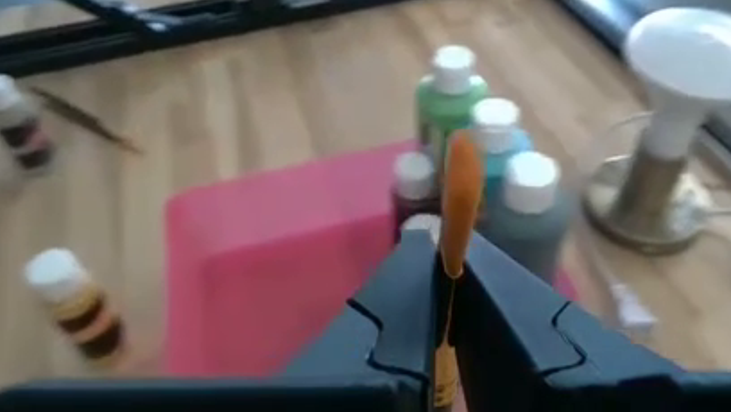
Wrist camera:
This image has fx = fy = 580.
The range from the camera to the brush at pixel (448, 253) is 90 mm.
Going straight from the brush at pixel (448, 253) to the spot at (257, 219) covers 403 mm.
The z-distance from the camera to the spot at (257, 219) is 481 mm.
Of the spot at (309, 266) and the spot at (400, 165), the shallower in depth is the spot at (400, 165).
The vector from the spot at (223, 359) to the spot at (400, 165) has a length of 186 mm.
Of the spot at (391, 149) and the spot at (665, 124), the more remote from the camera is the spot at (391, 149).
The range from the camera to the spot at (223, 359) is 428 mm.
The distance separating the spot at (391, 149) and the spot at (309, 266) is roughly 115 mm.
